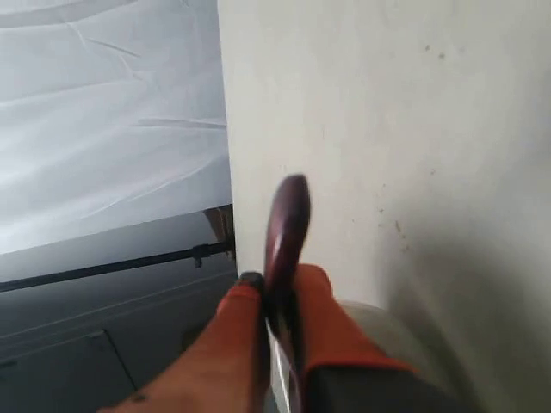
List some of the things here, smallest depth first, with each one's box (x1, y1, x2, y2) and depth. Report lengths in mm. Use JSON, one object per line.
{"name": "white sheet", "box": [0, 0, 231, 253], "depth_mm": 685}
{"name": "black metal bar", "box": [0, 242, 234, 293], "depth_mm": 937}

